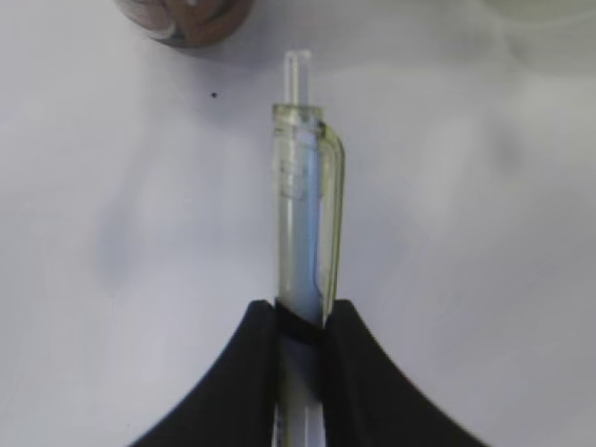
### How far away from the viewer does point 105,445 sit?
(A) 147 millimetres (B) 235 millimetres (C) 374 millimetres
(B) 235 millimetres

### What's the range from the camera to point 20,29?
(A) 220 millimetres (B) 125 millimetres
(A) 220 millimetres

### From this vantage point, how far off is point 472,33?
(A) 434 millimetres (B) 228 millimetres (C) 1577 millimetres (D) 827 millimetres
(B) 228 millimetres

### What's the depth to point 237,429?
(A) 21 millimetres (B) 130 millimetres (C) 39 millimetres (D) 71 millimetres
(D) 71 millimetres

